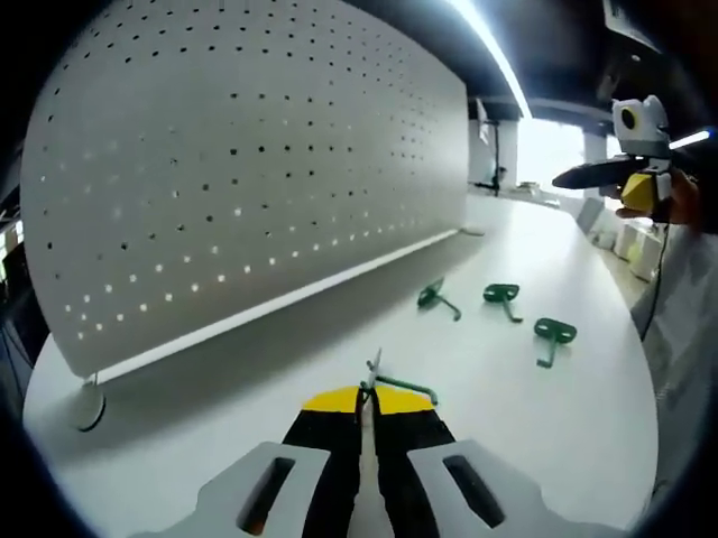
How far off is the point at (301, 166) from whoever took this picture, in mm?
205 millimeters.
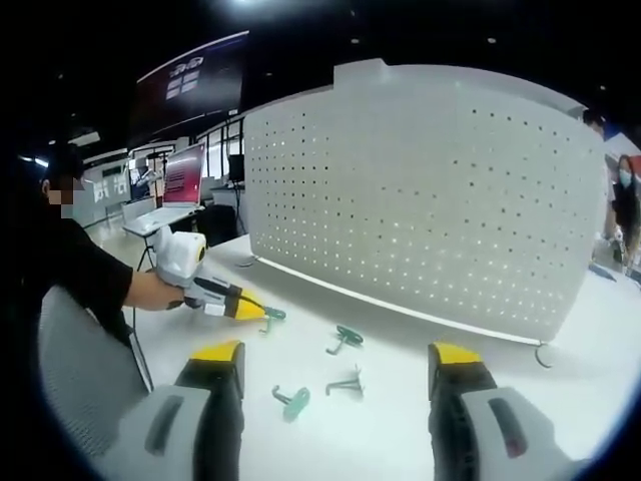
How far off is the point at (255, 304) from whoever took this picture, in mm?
312 millimeters.
